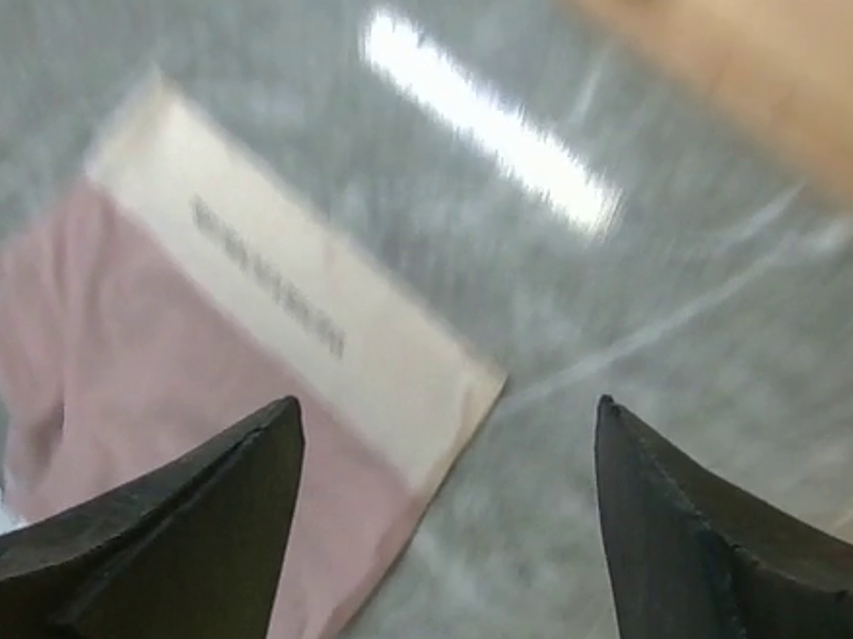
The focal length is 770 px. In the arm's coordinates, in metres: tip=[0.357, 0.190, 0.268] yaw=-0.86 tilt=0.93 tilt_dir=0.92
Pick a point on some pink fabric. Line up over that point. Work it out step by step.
Pink fabric: at (117, 366)
Where the gripper would land: (594, 375)
Error right in the image ≈ -0.289 m
Error up in the image ≈ 0.001 m
Image right, in the arm's axes = (cos(yaw), sin(yaw)) = (cos(-0.86), sin(-0.86)) = (0.652, -0.758)
Image up, in the arm's axes = (-sin(yaw), cos(yaw)) = (0.758, 0.652)
Move = error right × image right + error up × image up = -0.289 × (0.652, -0.758) + 0.001 × (0.758, 0.652) = (-0.188, 0.220) m
New position = tip + move = (0.357, 0.190) + (-0.188, 0.220) = (0.169, 0.410) m
Length of the move = √((-0.188)² + 0.220²) = 0.289 m
Lined up to begin with (within 0.02 m)? 0.289 ≥ 0.02, so no
